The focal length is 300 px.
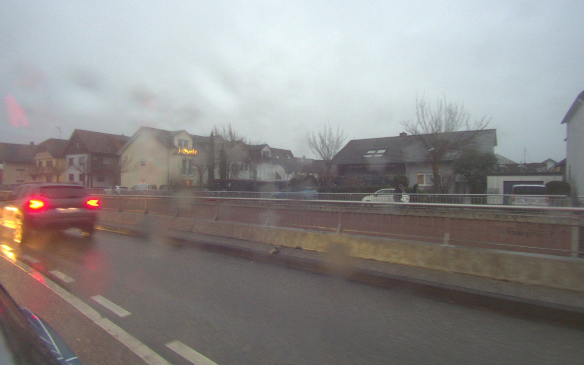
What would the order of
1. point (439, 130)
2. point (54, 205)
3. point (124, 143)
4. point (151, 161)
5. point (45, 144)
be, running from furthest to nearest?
point (45, 144), point (124, 143), point (151, 161), point (439, 130), point (54, 205)

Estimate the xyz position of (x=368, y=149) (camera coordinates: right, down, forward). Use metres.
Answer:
(10.35, -3.91, 38.69)

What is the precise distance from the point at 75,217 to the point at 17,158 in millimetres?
89525

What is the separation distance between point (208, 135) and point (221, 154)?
5.93 m

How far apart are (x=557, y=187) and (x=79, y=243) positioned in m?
27.0

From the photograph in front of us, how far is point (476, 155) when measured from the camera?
26273 millimetres

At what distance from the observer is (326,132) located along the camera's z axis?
1829cm

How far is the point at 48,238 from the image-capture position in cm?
727

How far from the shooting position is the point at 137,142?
43.1 m

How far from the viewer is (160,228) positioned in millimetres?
10027

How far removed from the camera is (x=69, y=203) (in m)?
7.67

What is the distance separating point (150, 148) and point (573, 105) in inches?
1711

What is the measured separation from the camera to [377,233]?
14.2 m

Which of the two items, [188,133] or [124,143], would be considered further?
[124,143]

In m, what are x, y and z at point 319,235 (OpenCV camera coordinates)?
(1.69, 2.78, 16.07)

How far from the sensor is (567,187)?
20372 mm

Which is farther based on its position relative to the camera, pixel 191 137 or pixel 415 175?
pixel 191 137

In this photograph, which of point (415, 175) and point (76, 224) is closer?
point (76, 224)

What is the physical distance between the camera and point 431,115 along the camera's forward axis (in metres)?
16.4

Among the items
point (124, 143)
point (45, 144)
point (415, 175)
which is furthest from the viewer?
point (45, 144)

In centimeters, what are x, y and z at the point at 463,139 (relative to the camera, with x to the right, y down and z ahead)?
(826, -189, 1422)

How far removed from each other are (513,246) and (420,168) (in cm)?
2310

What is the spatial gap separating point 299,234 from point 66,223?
1136 centimetres
